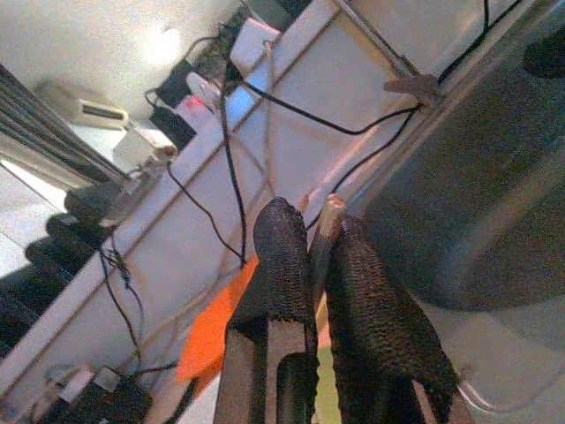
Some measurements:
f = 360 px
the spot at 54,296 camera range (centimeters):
65
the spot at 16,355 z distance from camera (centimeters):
60
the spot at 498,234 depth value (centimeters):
49
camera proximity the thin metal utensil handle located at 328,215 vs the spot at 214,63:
thin metal utensil handle located at 328,215
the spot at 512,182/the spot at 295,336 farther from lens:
spot at 512,182
